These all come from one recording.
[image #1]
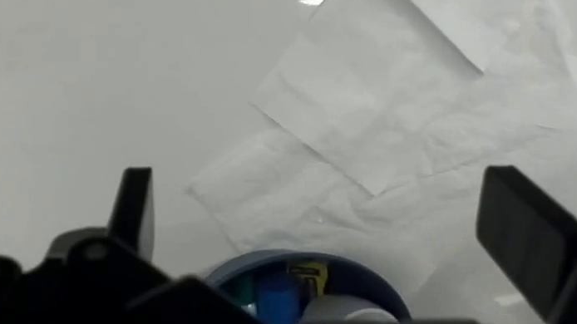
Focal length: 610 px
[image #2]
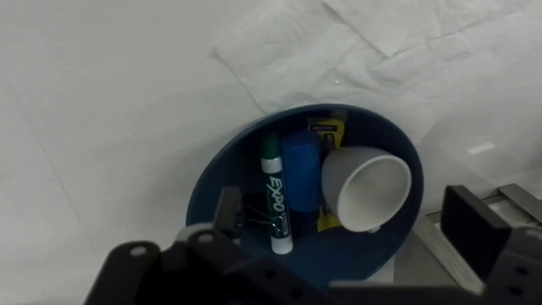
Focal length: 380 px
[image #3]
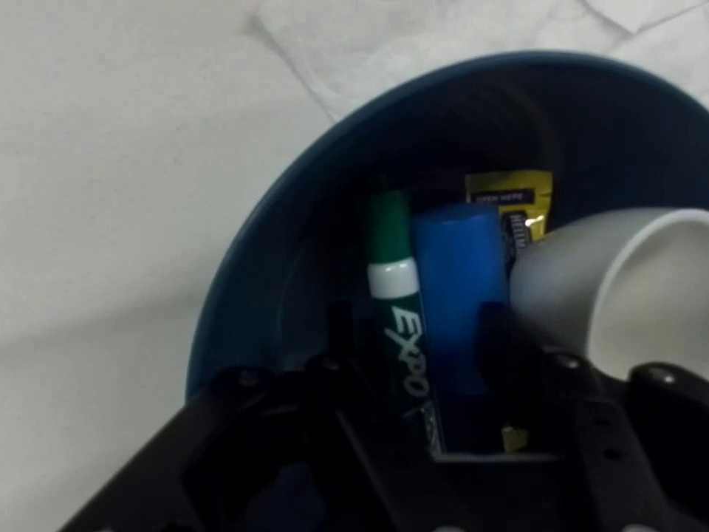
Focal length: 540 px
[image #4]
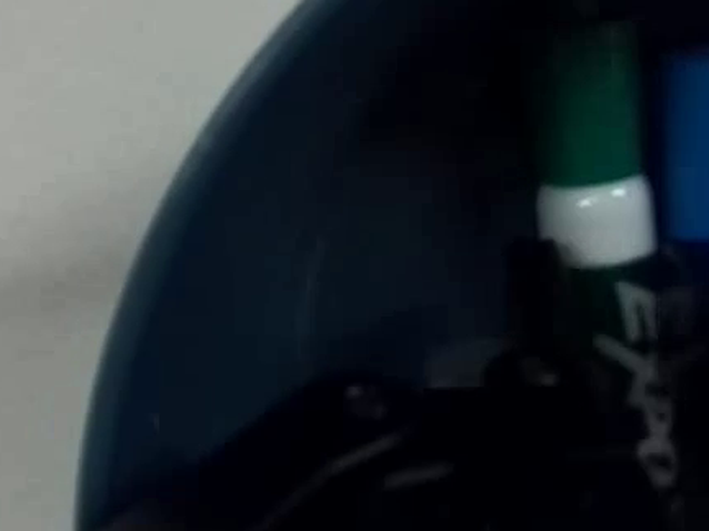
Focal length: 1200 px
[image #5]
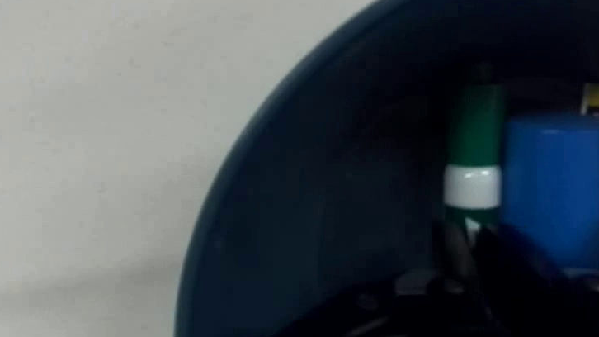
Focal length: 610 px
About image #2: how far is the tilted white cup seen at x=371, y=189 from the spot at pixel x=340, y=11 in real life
5.2 inches

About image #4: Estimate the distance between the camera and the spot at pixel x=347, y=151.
6.5 inches

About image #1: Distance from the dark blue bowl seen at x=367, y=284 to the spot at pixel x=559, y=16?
9.0 inches

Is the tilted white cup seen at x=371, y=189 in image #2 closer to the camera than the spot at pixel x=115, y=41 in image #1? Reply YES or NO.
YES

